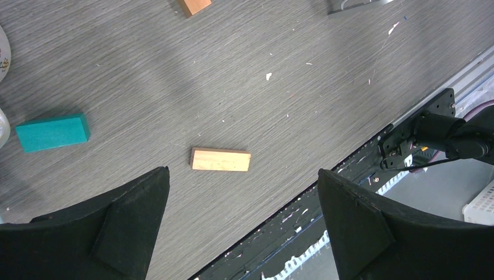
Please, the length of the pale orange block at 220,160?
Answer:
3.0 inches.
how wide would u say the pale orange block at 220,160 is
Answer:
1.1 inches.
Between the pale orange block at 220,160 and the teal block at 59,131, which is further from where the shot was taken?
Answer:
The pale orange block.
